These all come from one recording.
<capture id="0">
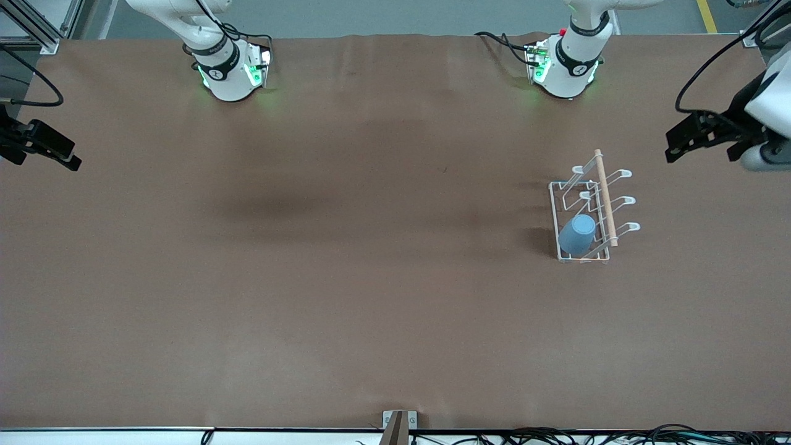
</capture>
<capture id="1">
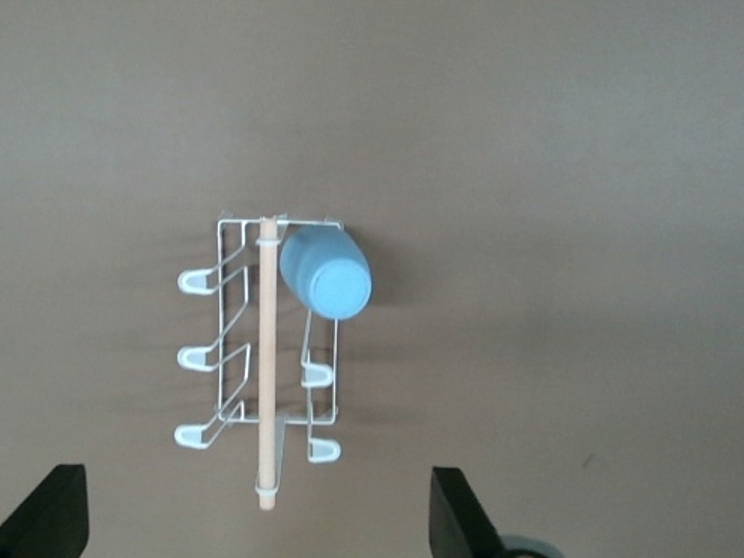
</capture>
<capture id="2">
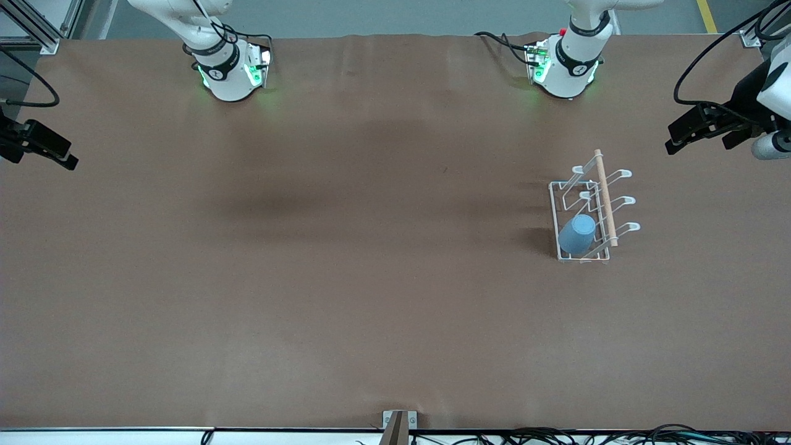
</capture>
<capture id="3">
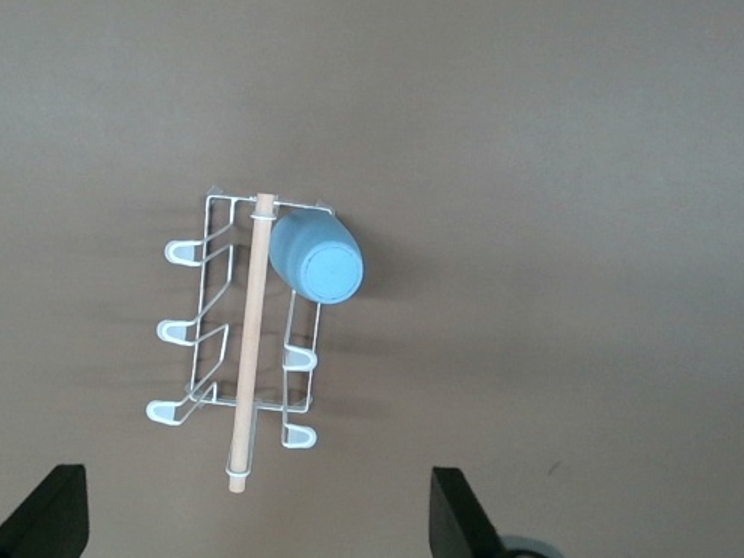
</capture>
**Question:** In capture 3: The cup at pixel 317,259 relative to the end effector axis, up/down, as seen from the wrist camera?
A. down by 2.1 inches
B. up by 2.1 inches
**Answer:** B.

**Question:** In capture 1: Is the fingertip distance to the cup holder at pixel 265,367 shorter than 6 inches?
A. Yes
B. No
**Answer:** B.

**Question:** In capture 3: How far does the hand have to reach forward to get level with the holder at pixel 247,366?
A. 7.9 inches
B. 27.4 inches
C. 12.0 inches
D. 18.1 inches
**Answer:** C.

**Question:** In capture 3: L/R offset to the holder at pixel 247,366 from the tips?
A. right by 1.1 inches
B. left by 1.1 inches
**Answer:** B.

